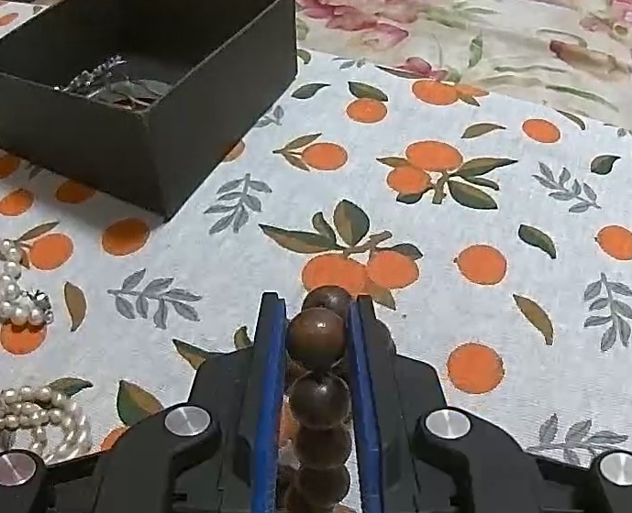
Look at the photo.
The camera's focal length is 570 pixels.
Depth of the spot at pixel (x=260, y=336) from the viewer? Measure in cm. 10.8 cm
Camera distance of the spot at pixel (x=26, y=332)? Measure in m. 0.202 m
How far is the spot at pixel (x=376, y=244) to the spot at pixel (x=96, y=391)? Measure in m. 0.124 m
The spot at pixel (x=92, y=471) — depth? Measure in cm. 7.7 cm
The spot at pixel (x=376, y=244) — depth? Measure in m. 0.232 m
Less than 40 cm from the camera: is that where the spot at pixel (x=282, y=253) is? yes
